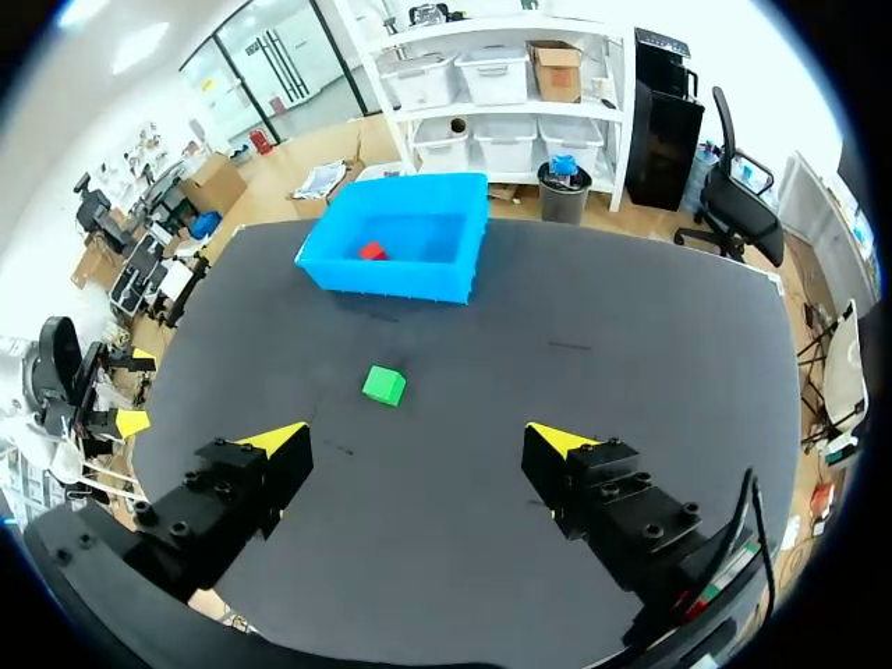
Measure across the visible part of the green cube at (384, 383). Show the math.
Real size ≈ 3.6 cm
Endpoints: (378, 402), (390, 368)
Size in pixels = √((390 - 378)² + (402 - 368)²) = 36 px
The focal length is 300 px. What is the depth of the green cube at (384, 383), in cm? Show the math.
Distance from the camera = focal length × real size / size in pixels = 300 × 3.6 / 36 = 30.0 cm
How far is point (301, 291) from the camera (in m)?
0.424
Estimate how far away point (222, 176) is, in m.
2.358
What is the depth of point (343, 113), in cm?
279.3
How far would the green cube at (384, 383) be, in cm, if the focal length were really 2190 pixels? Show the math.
Distance from the camera = focal length × real size / size in pixels = 2190 × 3.6 / 36 = 219.0 cm
